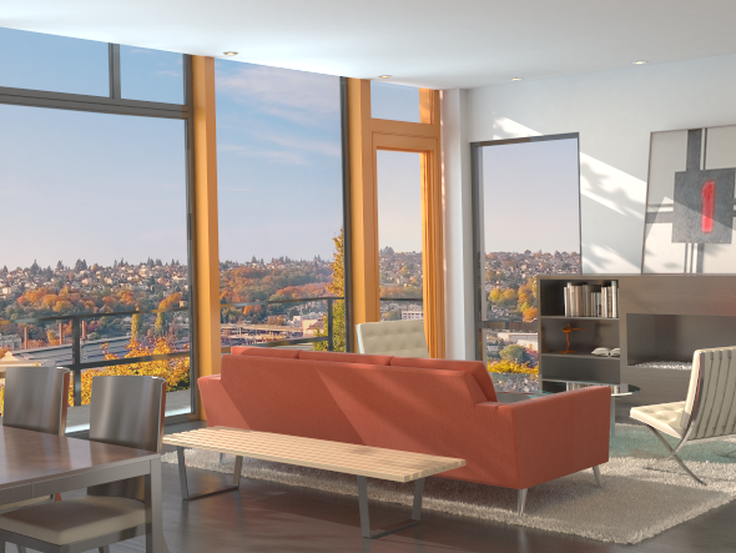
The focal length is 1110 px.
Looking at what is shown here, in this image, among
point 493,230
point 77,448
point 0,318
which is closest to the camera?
point 77,448

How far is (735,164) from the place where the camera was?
31.7 ft

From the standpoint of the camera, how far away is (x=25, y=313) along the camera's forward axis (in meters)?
8.58

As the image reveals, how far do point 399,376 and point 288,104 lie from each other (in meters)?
4.95

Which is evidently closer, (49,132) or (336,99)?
(49,132)

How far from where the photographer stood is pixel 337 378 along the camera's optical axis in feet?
21.6

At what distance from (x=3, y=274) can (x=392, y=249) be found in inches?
169

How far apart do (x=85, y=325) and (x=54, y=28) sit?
2.33 meters

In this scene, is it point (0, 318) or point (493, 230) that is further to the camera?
point (493, 230)

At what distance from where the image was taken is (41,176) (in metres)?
8.67

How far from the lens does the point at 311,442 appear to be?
6.46 meters

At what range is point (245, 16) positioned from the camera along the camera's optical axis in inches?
313

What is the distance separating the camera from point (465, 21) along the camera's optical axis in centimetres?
822

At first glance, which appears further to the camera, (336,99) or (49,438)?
(336,99)

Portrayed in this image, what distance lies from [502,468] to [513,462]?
0.30 ft

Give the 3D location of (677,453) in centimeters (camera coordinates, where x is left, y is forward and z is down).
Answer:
(-206, 729, 118)

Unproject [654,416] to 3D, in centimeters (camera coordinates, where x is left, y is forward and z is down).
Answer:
(-179, 685, 87)

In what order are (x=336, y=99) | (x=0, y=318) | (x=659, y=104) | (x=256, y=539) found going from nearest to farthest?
(x=256, y=539), (x=0, y=318), (x=659, y=104), (x=336, y=99)

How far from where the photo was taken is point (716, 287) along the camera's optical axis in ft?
30.5

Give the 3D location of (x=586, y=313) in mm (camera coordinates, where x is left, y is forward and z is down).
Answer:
(-2060, 10330, 352)

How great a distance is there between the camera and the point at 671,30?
867 centimetres

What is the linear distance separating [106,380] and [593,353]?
653 cm

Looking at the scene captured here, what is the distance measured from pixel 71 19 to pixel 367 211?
13.0 feet
